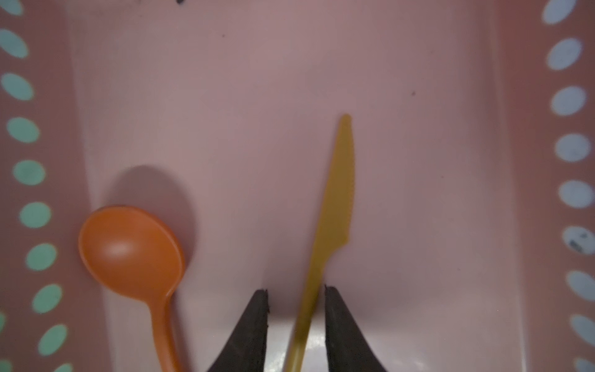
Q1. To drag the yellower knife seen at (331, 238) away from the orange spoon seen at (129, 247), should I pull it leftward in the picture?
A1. No

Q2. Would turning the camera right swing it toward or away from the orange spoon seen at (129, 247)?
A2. Away from

